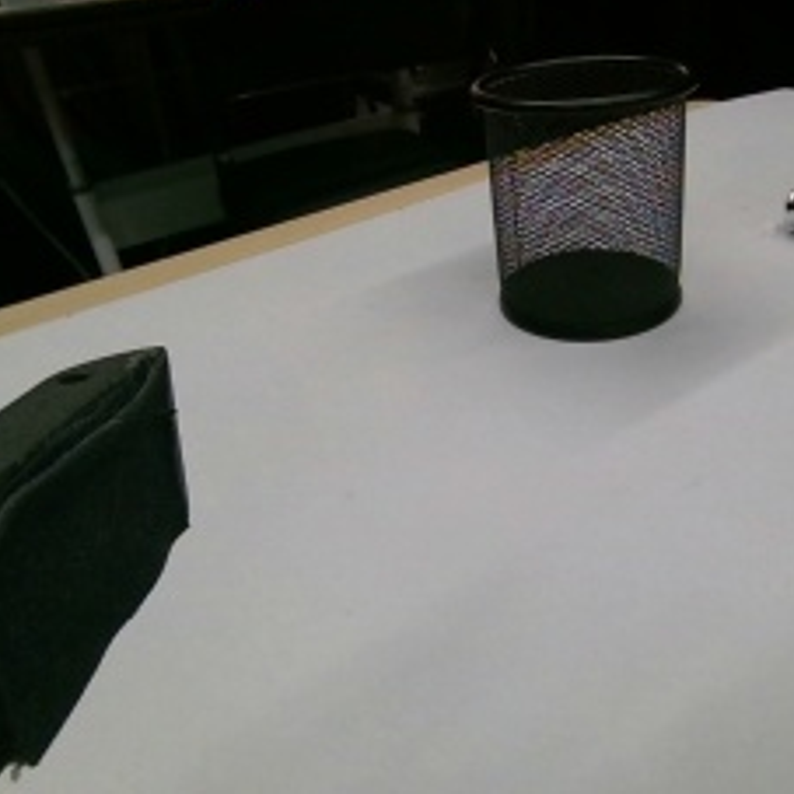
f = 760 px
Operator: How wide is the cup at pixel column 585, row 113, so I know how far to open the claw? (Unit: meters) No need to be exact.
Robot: roughly 0.08 meters
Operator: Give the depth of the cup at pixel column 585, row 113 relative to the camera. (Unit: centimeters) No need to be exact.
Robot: Roughly 27 centimeters.
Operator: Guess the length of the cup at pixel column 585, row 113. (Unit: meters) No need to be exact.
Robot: It comes to about 0.12 meters.
